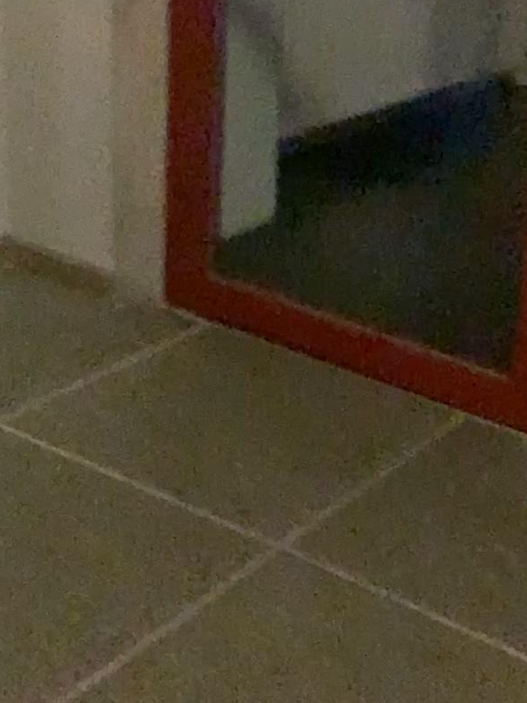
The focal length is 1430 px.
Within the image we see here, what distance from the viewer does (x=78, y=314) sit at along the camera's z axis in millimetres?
3466

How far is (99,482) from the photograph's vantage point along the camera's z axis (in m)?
2.78

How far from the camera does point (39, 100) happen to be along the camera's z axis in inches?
140

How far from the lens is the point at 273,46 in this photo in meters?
4.19

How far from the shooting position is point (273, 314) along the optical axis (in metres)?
3.34

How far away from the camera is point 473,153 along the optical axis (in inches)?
188

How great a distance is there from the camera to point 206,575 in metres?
2.50

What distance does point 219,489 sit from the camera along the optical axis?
9.10 ft
